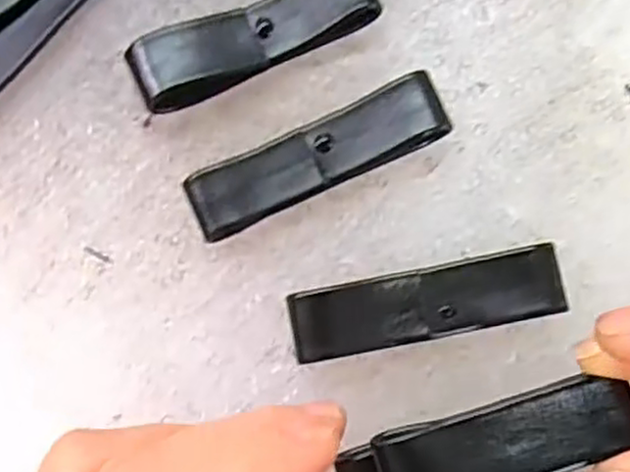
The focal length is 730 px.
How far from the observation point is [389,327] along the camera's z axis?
0.549ft

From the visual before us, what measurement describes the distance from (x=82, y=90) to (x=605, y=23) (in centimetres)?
13.3

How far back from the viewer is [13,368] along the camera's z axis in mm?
178

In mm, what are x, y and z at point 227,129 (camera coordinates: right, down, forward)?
(-22, -27, 183)

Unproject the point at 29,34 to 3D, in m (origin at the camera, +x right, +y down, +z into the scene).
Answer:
(-0.073, -0.051, 0.187)

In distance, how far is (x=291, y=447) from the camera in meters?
0.124

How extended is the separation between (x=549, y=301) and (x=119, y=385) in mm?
104

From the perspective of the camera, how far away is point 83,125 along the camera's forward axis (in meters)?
0.185

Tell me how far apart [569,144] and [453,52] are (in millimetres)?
37

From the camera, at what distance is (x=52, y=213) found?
0.599 ft

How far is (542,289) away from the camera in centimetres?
16.7

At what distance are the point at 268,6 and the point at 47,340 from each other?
9.8cm

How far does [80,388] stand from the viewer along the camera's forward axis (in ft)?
0.577

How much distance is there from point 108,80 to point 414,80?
0.078 meters

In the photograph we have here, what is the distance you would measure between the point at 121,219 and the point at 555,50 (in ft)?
0.380

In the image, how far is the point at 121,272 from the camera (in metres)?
0.179

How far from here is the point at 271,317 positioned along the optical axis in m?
0.176

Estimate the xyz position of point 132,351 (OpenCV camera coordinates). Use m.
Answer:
(-0.044, 0.028, 0.177)
